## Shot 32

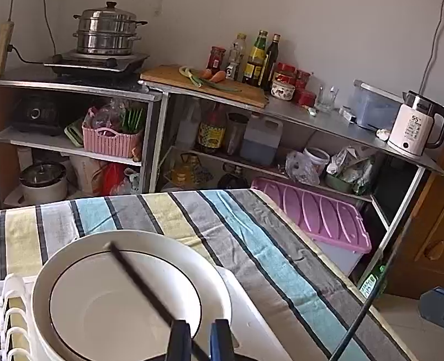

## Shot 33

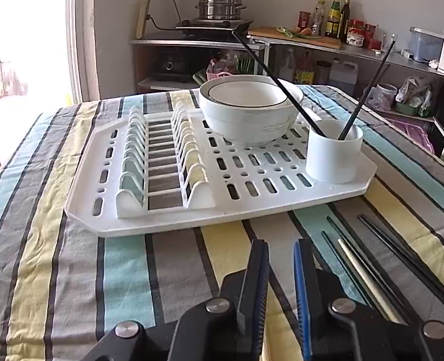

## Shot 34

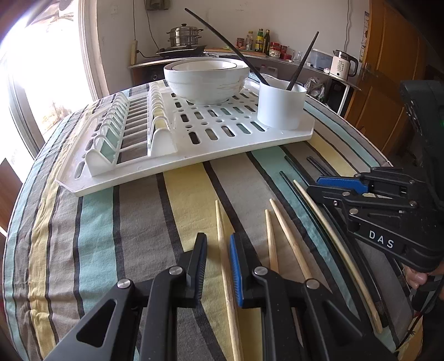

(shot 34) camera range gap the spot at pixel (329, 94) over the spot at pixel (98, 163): 101 centimeters
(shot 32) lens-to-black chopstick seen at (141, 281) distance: 27 centimeters
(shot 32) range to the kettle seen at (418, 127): 111 centimeters
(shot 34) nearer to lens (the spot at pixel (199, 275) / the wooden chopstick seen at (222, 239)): The spot at pixel (199, 275)
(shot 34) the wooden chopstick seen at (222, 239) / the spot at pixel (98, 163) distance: 15 centimeters
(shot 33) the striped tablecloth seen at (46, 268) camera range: 25 centimeters
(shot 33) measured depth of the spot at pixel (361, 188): 33 centimeters
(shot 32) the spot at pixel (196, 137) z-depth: 153 centimeters
